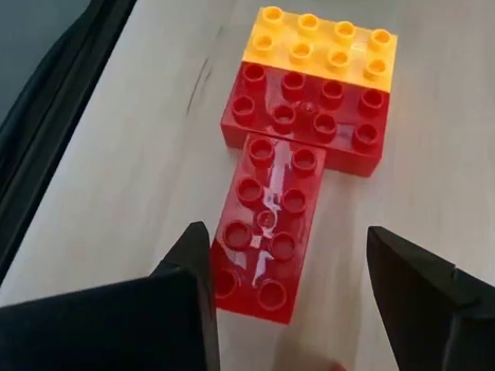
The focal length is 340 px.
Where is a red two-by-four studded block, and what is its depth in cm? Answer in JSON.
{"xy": [259, 245], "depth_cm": 10.7}
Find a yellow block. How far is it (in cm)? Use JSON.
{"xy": [342, 52], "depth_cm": 13.4}
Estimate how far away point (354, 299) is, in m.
0.125
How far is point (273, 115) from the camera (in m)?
0.125
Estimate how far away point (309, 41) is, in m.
0.137
